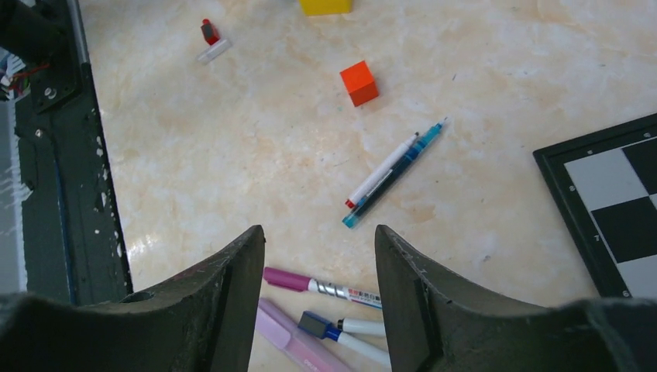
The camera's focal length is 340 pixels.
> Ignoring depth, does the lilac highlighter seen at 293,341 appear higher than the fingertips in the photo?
No.
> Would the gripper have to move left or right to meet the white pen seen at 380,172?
From what I can see, right.
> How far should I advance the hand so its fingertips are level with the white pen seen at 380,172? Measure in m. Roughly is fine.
The white pen seen at 380,172: 0.11 m.
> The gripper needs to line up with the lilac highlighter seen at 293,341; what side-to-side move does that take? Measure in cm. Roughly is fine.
Should be 2 cm to the left.
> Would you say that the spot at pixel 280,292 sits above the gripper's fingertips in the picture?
No.
